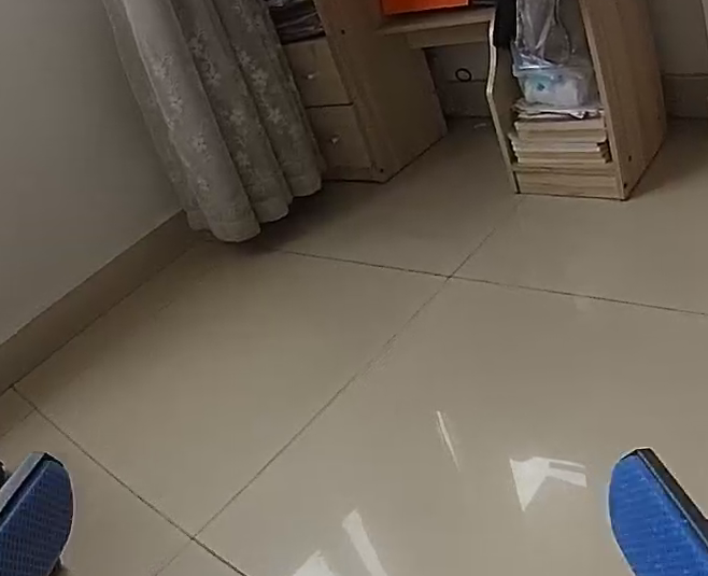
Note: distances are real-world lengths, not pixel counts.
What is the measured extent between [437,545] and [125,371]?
0.754 m

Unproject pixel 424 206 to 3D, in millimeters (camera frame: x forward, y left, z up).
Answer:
(1376, -147, 170)

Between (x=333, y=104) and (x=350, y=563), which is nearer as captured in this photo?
(x=350, y=563)

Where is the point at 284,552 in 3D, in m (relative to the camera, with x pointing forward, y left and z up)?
(0.745, 0.082, -0.315)

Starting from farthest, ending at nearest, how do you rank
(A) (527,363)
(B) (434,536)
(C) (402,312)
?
1. (C) (402,312)
2. (A) (527,363)
3. (B) (434,536)

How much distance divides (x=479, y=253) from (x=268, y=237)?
0.536 metres

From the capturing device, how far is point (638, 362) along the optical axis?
0.805 meters

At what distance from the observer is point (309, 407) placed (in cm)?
96.4

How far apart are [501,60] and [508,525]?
0.850 meters

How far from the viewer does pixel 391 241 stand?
1302 millimetres

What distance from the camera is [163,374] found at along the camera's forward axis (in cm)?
116.9

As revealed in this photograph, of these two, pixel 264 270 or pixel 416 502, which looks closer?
pixel 416 502

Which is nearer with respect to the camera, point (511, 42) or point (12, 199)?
point (511, 42)

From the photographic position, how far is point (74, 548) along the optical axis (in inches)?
33.20

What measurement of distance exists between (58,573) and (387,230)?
890mm

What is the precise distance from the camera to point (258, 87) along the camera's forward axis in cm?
137.3

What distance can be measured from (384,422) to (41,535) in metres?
0.807

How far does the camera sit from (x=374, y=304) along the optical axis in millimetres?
1138

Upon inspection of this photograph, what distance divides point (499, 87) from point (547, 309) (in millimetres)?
467

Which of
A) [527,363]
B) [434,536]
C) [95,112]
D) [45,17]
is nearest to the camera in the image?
[434,536]

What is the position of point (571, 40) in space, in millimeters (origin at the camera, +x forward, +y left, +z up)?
(1017, -366, 413)

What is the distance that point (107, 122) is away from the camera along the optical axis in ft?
4.702

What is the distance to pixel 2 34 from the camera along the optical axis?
121.9 cm
